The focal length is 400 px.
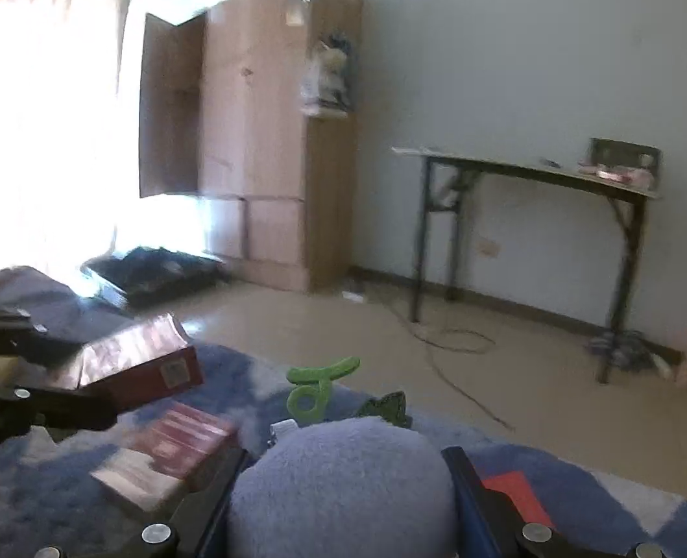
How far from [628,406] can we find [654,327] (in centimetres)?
71.5

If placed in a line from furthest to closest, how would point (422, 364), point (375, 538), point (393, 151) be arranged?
point (393, 151)
point (422, 364)
point (375, 538)

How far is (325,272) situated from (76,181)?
1.560 metres

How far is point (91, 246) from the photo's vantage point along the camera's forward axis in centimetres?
204.6

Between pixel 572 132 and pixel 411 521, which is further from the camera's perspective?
pixel 572 132

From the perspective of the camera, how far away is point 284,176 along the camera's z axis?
1957 millimetres

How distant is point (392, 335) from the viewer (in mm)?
1665

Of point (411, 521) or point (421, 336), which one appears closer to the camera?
point (411, 521)

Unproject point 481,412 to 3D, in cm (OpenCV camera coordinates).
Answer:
(43.9, 40.8, 116.0)

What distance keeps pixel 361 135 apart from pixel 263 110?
590 millimetres

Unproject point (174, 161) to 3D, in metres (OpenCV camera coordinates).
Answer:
(-1.020, -0.758, 2.249)

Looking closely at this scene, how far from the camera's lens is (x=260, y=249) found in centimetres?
213.6

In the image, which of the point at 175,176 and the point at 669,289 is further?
the point at 175,176

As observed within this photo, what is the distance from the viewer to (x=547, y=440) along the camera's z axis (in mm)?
1022

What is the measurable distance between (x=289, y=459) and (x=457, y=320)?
1845 millimetres

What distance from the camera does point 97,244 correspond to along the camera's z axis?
2075 millimetres

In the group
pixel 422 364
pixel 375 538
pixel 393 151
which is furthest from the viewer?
pixel 393 151

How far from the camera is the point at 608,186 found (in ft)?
3.887

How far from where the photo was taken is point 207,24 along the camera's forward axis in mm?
1981

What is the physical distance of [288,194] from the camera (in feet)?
6.464

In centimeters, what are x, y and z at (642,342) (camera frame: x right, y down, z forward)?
(147.5, 24.4, 155.8)

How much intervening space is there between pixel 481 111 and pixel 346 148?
76.8 cm

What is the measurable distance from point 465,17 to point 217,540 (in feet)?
7.824
